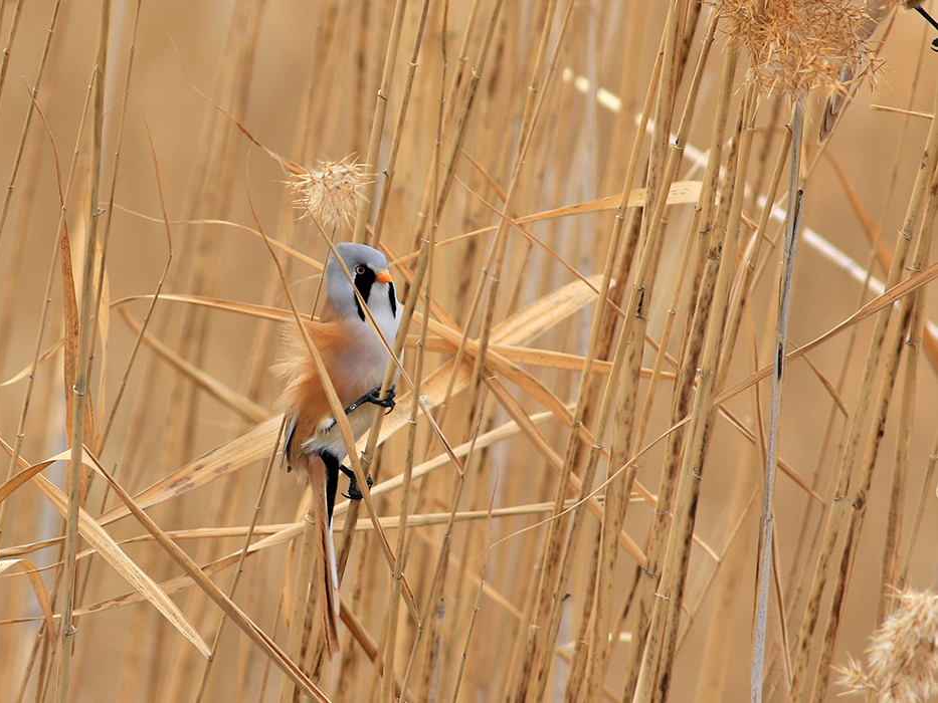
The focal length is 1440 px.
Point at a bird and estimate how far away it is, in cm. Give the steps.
Position in the image: (351, 388)
Edge pixels: (329, 651), (358, 246)
Span in pixels = √((358 - 329)² + (651 - 246)²) = 406 px
Real span ≈ 15.2 cm
Distance = focal length · real span / span in pixels = 1440 · 15.2 / 406 = 53.9 cm
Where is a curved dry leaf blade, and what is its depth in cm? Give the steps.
Position in the image: (394, 420)
Edge pixels: (99, 520), (593, 297)
Span in pixels = √((593 - 99)² + (520 - 297)²) = 542 px
Real span ≈ 19.6 cm
Distance = focal length · real span / span in pixels = 1440 · 19.6 / 542 = 52.1 cm
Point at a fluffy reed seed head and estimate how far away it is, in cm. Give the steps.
Position in the image: (331, 192)
Edge pixels: (301, 207), (369, 174)
Span in pixels = √((369 - 301)² + (207 - 174)²) = 76 px
Real span ≈ 2.4 cm
Distance = focal length · real span / span in pixels = 1440 · 2.4 / 76 = 45.5 cm
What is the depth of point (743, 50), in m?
0.419
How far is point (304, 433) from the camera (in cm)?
54.1
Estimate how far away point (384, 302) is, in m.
0.532
